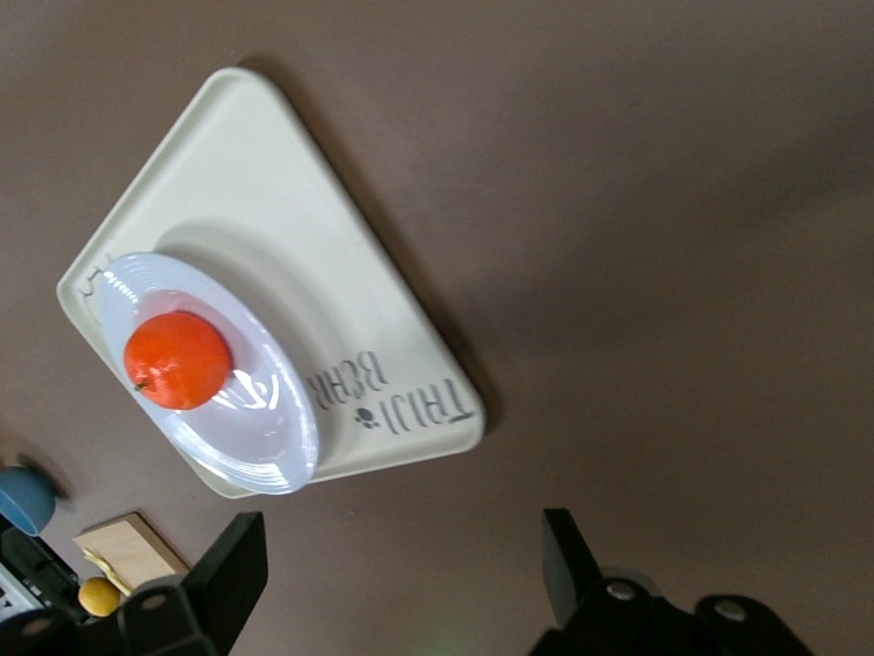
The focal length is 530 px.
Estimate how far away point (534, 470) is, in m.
0.34
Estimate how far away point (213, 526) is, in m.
0.65
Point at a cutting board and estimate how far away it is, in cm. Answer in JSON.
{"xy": [126, 543], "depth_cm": 81.3}
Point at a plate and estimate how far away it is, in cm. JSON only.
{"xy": [253, 433], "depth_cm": 47.7}
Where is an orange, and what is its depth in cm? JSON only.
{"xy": [178, 356], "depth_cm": 38.2}
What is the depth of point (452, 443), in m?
0.35
